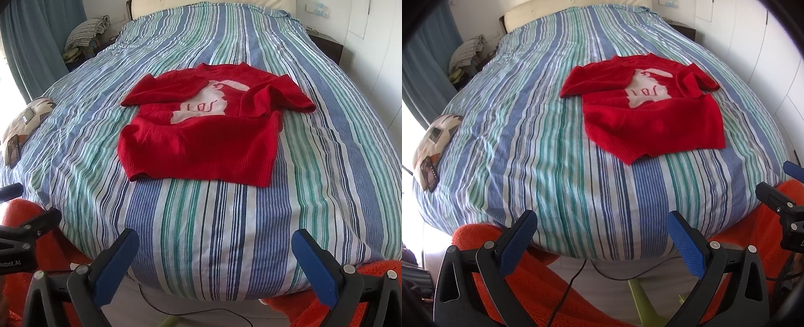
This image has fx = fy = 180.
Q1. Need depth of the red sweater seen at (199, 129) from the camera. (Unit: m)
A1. 0.328 metres

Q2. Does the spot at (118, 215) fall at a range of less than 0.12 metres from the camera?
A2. No

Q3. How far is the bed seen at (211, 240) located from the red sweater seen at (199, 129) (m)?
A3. 0.194 metres

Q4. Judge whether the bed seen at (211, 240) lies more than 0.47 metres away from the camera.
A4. No

